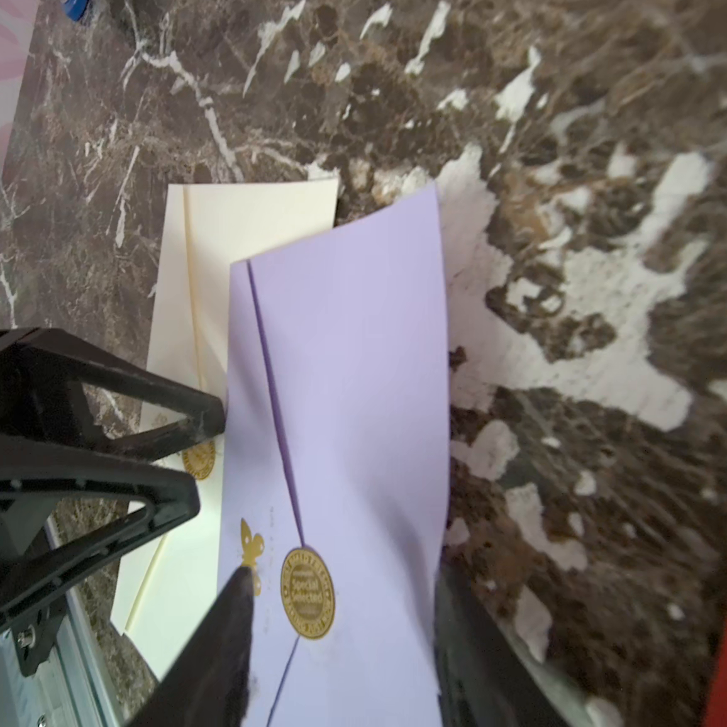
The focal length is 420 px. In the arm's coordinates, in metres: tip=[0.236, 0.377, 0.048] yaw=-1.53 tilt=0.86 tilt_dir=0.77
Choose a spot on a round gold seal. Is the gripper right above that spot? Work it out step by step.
Round gold seal: pixel (309, 602)
Going straight down, the gripper lands at: (388, 568)
Error right in the image ≈ -0.028 m
Error up in the image ≈ -0.015 m
Image right, in the arm's axes = (cos(yaw), sin(yaw)) = (cos(-1.53), sin(-1.53)) = (0.041, -0.999)
Image up, in the arm's axes = (-sin(yaw), cos(yaw)) = (0.999, 0.041)
Move = error right × image right + error up × image up = -0.028 × (0.041, -0.999) + (-0.015) × (0.999, 0.041) = (-0.016, 0.027) m
Goal = tip + move = (0.236, 0.377) + (-0.016, 0.027) = (0.220, 0.404) m
Distance to move = √((-0.016)² + 0.027²) = 0.031 m
Lined up (within 0.02 m)? 0.031 ≥ 0.02, so no
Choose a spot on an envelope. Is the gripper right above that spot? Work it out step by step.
Envelope: pixel (339, 363)
Going straight down, the gripper lands at: (388, 568)
Error right in the image ≈ -0.014 m
Error up in the image ≈ 0.051 m
Image right, in the arm's axes = (cos(yaw), sin(yaw)) = (cos(-1.53), sin(-1.53)) = (0.041, -0.999)
Image up, in the arm's axes = (-sin(yaw), cos(yaw)) = (0.999, 0.041)
Move = error right × image right + error up × image up = -0.014 × (0.041, -0.999) + 0.051 × (0.999, 0.041) = (0.050, 0.016) m
Goal = tip + move = (0.236, 0.377) + (0.050, 0.016) = (0.286, 0.393) m
Distance to move = √(0.050² + 0.016²) = 0.052 m
Lined up (within 0.02 m)? 0.052 ≥ 0.02, so no
